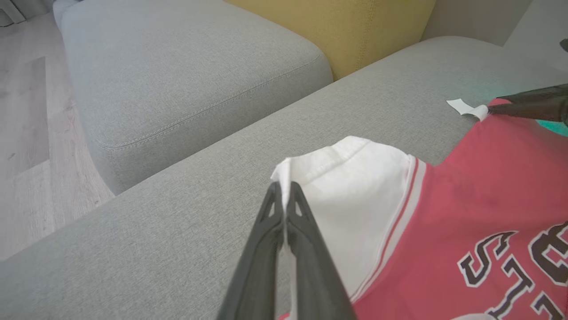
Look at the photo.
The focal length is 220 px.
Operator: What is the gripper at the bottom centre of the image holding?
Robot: White fabric of a garment
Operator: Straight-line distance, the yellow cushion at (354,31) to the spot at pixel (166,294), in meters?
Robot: 0.603
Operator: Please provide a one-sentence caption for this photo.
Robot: Grippers hold up a red and white garment with lettering in front of a grey sofa.
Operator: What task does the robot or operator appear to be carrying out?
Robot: A piece of clothing appears to be being handled with two grippers, possibly in order to spread or fold it.
